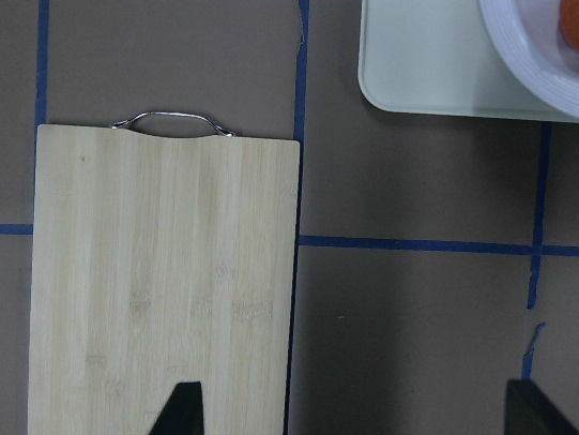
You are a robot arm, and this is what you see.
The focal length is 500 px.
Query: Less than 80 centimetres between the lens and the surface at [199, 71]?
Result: yes
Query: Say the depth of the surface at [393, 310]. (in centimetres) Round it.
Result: 48 centimetres
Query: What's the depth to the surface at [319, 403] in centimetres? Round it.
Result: 49 centimetres
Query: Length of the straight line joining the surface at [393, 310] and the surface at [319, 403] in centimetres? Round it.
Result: 12 centimetres
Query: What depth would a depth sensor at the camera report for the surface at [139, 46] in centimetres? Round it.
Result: 47 centimetres
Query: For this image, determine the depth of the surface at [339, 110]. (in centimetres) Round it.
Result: 47 centimetres
